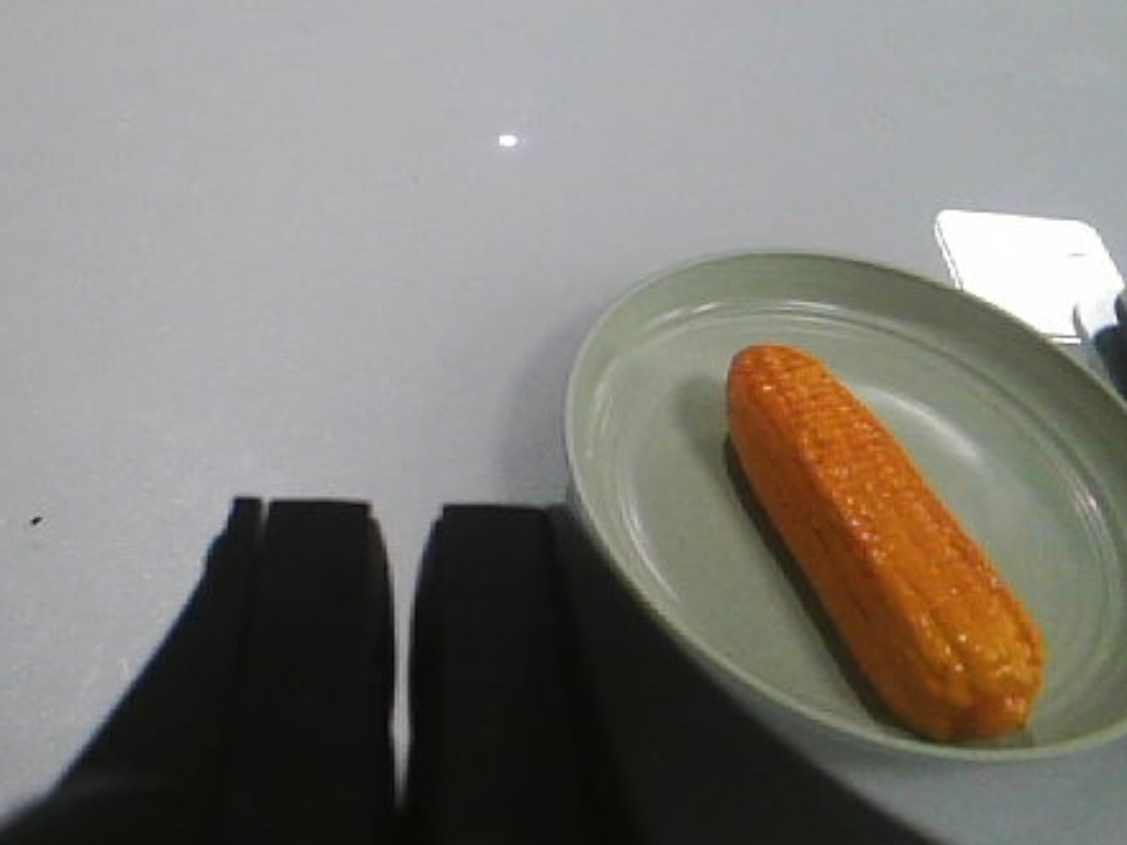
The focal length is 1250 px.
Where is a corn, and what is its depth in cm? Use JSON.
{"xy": [877, 539], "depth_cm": 36.1}
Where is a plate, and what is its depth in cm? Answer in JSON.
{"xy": [659, 485], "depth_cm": 40.8}
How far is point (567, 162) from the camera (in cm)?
54.1
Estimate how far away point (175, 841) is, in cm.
6.9
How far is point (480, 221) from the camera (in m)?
0.506
